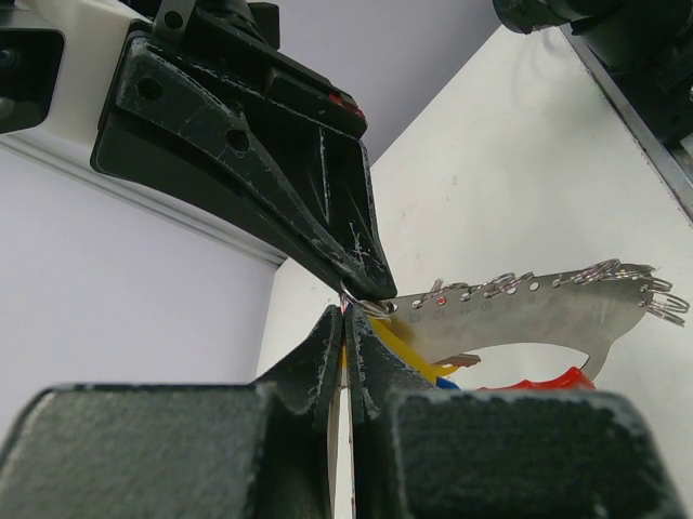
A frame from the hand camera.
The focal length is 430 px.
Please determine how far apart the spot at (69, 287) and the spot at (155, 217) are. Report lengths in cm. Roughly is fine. Around 23 cm.
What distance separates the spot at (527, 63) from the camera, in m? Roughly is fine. Around 0.47 m.
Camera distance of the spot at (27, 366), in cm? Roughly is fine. Around 63 cm.
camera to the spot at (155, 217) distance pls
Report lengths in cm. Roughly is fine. Around 90 cm.
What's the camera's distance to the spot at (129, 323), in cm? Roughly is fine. Around 75 cm.
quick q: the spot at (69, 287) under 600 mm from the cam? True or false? False.
